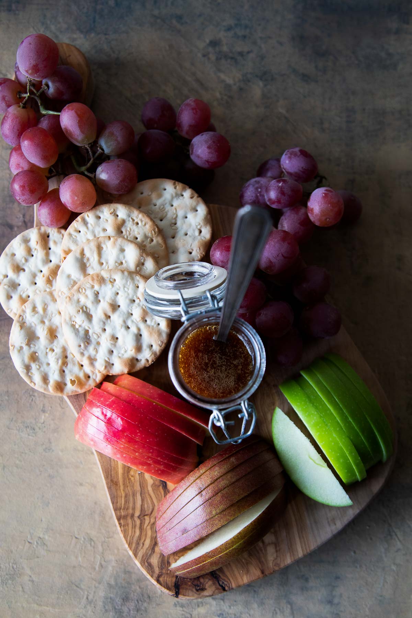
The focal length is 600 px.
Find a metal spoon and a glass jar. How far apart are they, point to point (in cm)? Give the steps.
Metal spoon: at (243, 261), depth: about 25.6 cm
Glass jar: at (196, 312), depth: about 33.1 cm
Gap across the image: about 3.1 cm
Depth gap = 33.1 - 25.6 = 7.5 cm
Straight-line distance = sqrt(gap across the image^2 + depth gap^2) = sqrt(3.1^2 + 7.5^2) = 8.1 cm
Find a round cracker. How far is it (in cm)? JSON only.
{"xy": [113, 322], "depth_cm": 39.9}
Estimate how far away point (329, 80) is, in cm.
46.8
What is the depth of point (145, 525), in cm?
39.2
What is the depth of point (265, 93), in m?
0.465
